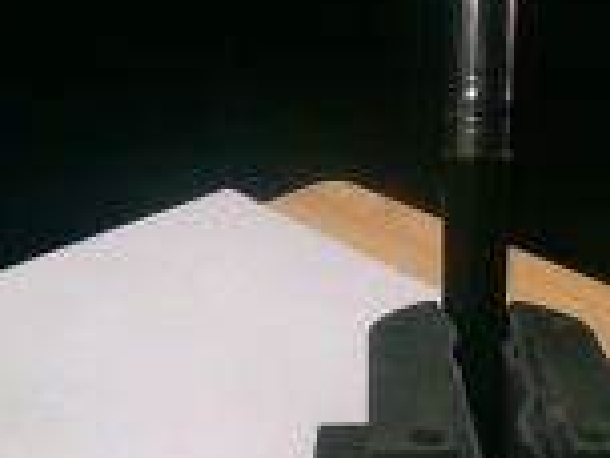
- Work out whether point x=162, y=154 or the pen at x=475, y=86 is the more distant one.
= point x=162, y=154
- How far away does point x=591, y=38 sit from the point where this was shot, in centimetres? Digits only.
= 160.3
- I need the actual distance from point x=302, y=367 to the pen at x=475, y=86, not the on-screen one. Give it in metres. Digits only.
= 0.394
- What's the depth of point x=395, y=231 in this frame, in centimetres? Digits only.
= 64.6
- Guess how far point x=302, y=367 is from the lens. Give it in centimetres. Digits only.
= 46.7
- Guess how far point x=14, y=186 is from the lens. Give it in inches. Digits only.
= 40.2
